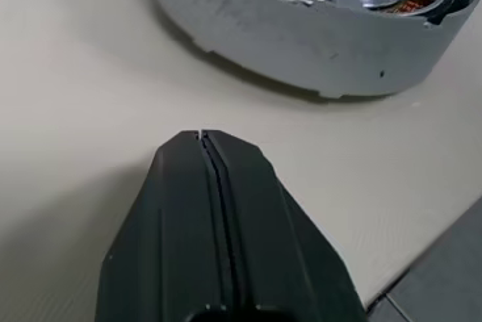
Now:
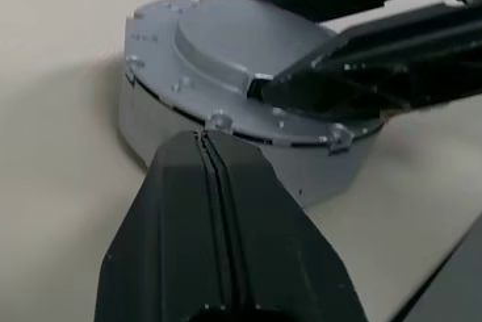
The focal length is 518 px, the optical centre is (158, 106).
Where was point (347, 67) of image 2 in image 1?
moved
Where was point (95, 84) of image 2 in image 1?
out of view
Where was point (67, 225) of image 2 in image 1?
[120, 80]
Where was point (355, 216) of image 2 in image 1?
[435, 103]
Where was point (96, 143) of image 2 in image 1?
[148, 7]
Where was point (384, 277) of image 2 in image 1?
[472, 164]
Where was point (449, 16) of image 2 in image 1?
moved
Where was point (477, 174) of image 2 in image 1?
out of view
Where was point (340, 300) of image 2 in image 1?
on the gripper
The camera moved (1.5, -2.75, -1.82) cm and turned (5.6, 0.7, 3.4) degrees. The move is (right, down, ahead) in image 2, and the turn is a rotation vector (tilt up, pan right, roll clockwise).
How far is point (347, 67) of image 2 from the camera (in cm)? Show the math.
In image 1: it moved, so can't triangulate
Depth by eye: about 12.7 cm
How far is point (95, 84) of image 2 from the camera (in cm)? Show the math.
In image 1: out of view, so can't triangulate
Depth by eye: about 20.7 cm
